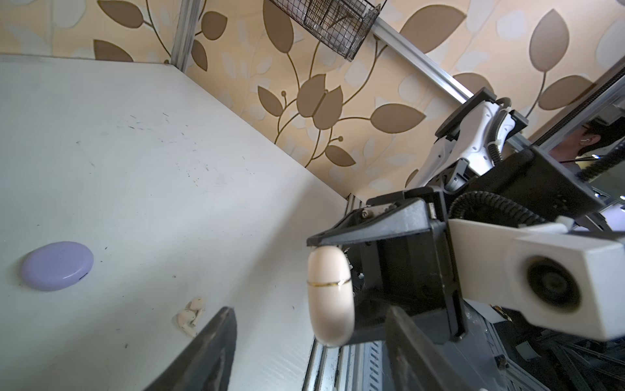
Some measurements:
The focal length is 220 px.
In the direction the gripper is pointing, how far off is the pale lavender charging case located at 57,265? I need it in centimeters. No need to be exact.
Looks like 12 cm.
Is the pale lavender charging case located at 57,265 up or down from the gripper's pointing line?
Move the gripper down.
